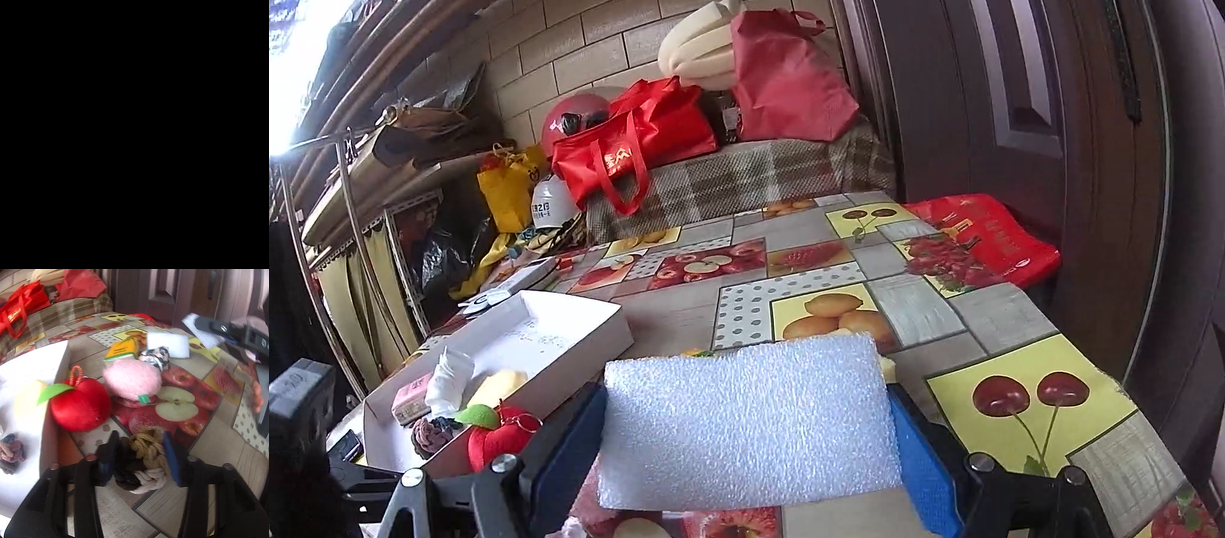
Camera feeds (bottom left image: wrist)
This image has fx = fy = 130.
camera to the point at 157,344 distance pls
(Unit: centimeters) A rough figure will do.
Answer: About 23 centimeters
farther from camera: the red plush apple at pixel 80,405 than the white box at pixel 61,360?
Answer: No
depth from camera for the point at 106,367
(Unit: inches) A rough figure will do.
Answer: About 9 inches
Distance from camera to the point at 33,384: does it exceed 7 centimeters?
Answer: Yes
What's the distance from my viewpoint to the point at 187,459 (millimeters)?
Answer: About 75 millimeters
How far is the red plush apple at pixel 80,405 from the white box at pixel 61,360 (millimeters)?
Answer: About 118 millimeters
